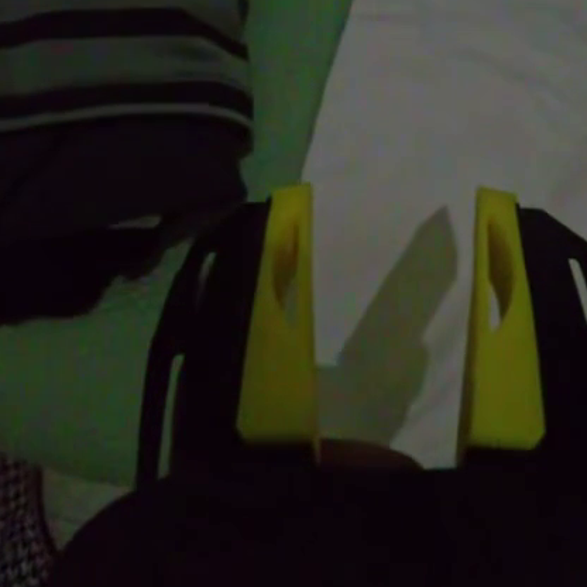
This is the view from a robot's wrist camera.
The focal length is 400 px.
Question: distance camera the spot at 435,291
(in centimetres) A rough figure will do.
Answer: ~33 cm

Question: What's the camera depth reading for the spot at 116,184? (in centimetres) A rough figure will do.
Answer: ~24 cm

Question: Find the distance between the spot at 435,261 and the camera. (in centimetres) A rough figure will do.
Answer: ~33 cm

